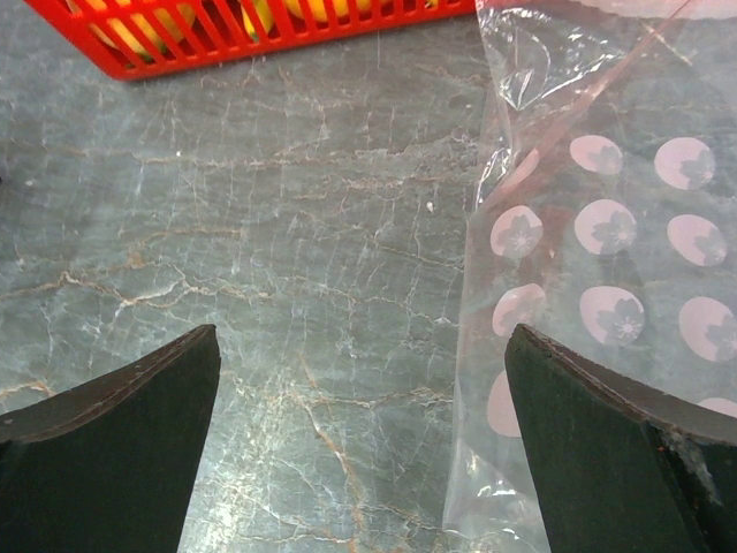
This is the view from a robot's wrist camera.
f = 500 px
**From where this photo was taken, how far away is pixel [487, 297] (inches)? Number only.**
8.6

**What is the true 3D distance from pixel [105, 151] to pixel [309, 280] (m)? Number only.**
0.175

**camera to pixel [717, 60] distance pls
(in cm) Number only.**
30.2

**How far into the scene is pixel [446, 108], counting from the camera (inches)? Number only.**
12.3

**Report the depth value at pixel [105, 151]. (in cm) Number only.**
33.4

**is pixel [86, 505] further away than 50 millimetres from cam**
yep

